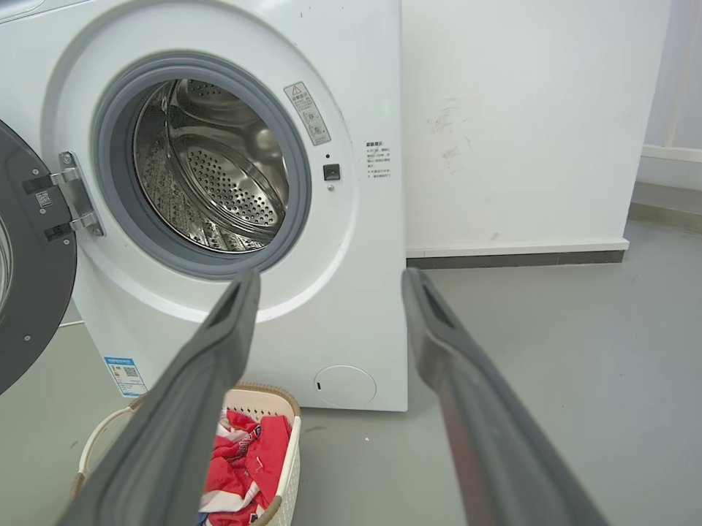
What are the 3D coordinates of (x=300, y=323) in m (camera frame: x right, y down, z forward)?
(-0.086, 0.100, 0.605)

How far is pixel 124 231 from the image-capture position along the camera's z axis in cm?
57.7

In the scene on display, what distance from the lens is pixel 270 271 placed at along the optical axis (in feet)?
1.91

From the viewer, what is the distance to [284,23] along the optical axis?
0.41m

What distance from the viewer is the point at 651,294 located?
0.99m

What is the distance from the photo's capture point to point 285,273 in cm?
58.2

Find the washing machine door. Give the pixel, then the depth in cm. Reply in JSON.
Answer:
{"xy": [46, 284], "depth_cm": 50.5}

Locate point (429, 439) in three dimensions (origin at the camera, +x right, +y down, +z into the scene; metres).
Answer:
(0.141, 0.320, 0.667)

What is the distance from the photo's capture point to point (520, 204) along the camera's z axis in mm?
1086

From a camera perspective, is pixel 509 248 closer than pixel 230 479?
No

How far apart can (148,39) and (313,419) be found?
0.69 meters

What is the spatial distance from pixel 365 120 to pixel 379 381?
1.452 ft

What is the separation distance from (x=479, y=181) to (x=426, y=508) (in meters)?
0.83

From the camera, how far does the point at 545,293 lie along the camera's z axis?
40.89 inches

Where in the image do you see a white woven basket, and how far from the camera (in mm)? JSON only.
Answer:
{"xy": [258, 399], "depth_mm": 608}

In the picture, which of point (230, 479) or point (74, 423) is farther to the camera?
point (74, 423)

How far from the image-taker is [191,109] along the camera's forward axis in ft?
2.76

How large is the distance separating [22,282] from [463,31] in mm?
1049

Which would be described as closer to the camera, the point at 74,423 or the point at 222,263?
the point at 222,263
